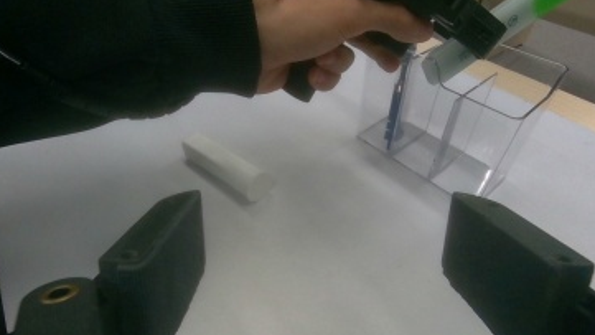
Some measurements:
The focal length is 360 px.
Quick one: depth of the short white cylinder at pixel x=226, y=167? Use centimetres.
29.2 centimetres
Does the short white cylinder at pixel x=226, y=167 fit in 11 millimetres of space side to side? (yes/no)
No
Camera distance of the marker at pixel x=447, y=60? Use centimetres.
25.8 centimetres
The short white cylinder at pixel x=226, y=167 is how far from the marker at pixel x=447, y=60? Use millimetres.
185 millimetres
